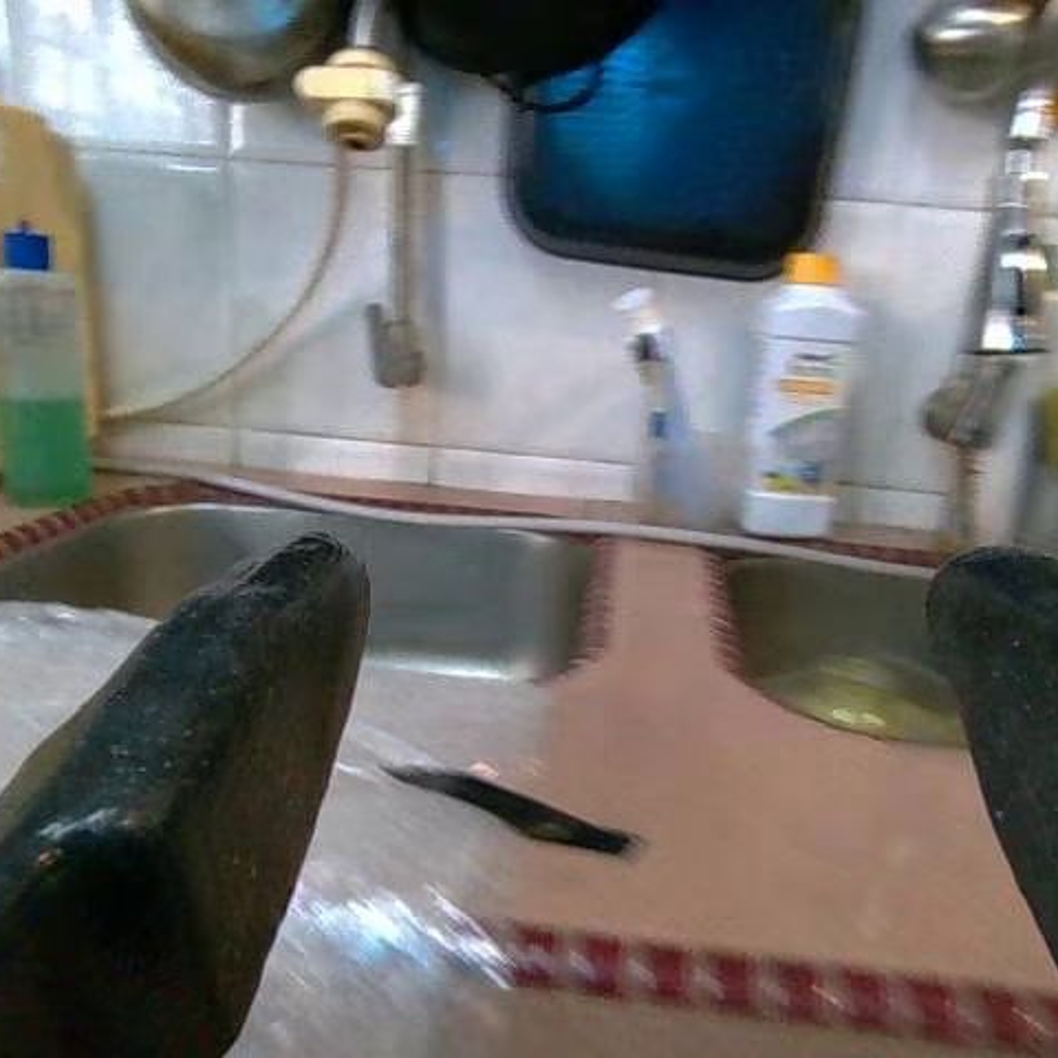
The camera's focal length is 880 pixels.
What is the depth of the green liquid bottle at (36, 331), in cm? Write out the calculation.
Actual size ≈ 19.6 cm
Edges: (33, 232), (44, 505)
Size in pixels = √((44 - 33)² + (505 - 232)²) = 273 px
Depth = focal length · actual size / size in pixels = 880 · 19.6 / 273 = 63.2 cm
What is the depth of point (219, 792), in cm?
6.3
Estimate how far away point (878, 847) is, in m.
0.32
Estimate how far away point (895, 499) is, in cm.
77.3
